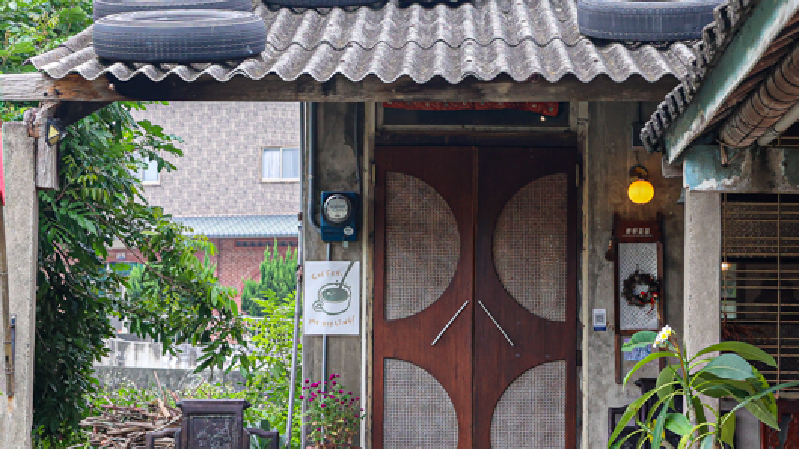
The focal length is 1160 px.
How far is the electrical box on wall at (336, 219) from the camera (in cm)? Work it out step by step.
Edge pixels: (339, 191), (339, 241)
Physical size ≈ 32.8 cm
Apparent size = 241 - 191 = 50 px
Depth = focal length · physical size / apparent size = 1160 · 32.8 / 50 = 761.0 cm
